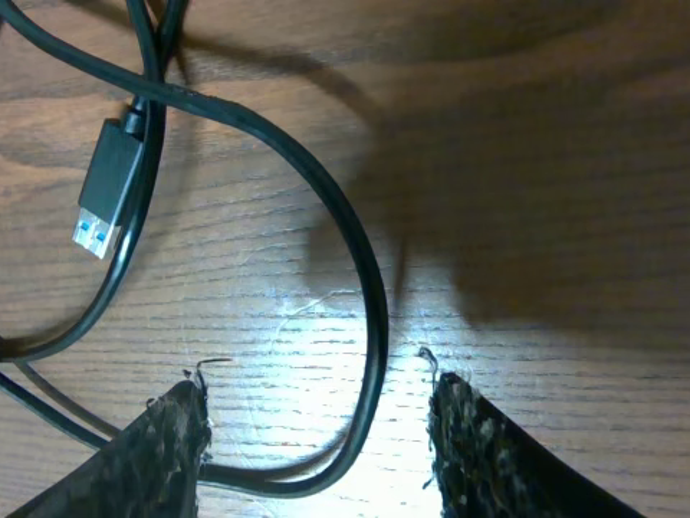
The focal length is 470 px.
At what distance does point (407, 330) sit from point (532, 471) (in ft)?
0.20

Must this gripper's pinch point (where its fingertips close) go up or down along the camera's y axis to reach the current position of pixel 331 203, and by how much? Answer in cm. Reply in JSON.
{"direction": "up", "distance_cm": 4.8}

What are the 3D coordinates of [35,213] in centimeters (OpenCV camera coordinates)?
(-10.1, -1.5, 14.3)

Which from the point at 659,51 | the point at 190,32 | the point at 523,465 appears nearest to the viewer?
the point at 523,465

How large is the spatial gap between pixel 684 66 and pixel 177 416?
120 millimetres

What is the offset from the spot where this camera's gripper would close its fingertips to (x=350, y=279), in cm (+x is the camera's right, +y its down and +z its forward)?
(0.9, -2.9, 2.9)

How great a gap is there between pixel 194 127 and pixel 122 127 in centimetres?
2.1

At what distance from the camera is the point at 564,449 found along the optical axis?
121mm

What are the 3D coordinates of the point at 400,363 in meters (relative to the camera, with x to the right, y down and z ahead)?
(0.014, 0.028, 0.126)

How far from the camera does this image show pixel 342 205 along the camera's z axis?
118 millimetres

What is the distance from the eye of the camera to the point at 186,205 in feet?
0.42

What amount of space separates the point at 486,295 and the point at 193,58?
0.315ft

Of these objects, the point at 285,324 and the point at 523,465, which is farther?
the point at 285,324

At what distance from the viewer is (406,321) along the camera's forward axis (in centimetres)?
12.3

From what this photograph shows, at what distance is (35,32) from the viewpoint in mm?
125

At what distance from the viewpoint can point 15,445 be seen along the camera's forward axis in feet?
0.56

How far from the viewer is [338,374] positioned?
131mm

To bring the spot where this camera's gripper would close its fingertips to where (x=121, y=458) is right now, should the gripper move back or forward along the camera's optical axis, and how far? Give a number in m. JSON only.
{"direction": "back", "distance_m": 0.027}

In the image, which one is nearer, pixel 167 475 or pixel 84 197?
pixel 167 475

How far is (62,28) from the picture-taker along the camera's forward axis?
0.411 ft

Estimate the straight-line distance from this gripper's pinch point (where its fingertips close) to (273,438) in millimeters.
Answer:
53

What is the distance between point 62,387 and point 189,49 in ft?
0.41

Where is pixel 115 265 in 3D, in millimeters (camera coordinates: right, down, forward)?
(-70, 2, 136)

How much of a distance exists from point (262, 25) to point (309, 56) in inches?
0.57

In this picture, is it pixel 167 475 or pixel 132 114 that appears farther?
pixel 132 114

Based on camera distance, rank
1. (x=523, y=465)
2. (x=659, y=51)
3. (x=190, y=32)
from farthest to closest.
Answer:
1. (x=190, y=32)
2. (x=659, y=51)
3. (x=523, y=465)

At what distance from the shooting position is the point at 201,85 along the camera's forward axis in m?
0.12
